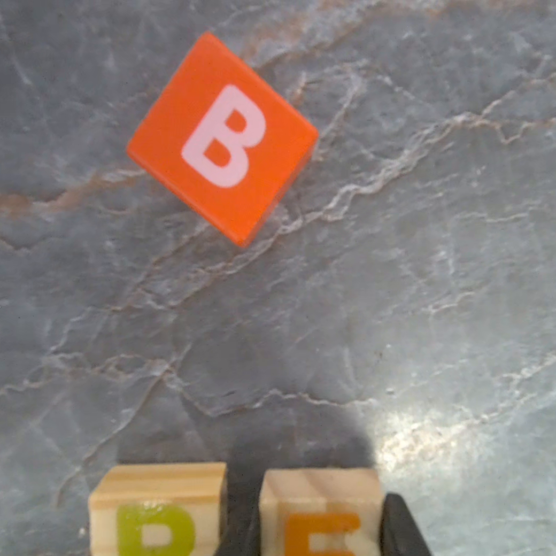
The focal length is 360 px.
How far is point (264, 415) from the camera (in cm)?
9.8
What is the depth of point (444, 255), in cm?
9.8
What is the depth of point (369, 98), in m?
0.091
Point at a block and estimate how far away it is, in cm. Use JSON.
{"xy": [223, 141], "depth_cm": 7.5}
